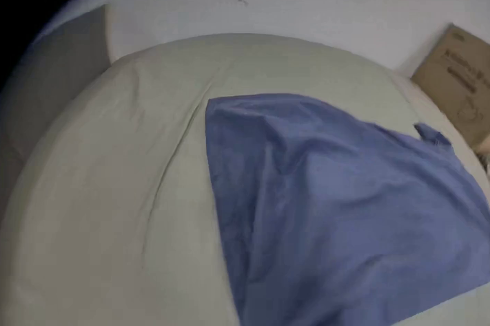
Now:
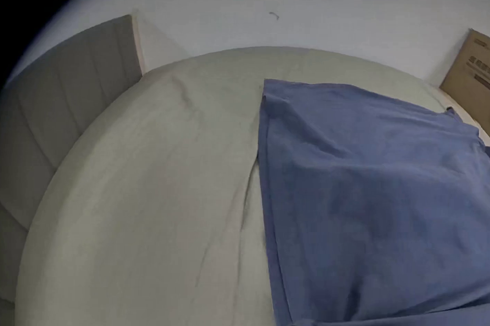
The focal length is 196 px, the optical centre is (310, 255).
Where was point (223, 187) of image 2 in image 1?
[145, 178]
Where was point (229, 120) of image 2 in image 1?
[167, 112]
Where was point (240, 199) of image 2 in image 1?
[156, 189]
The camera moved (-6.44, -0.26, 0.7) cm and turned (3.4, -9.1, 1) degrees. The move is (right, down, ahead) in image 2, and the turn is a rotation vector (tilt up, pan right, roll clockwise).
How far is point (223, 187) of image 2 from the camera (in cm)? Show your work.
In image 1: (145, 178)
Lens distortion: too large to triangulate
Estimated depth ~ 17.1 cm
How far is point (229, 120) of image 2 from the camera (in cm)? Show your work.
In image 1: (167, 112)
Lens distortion: too large to triangulate
Estimated depth ~ 21.5 cm
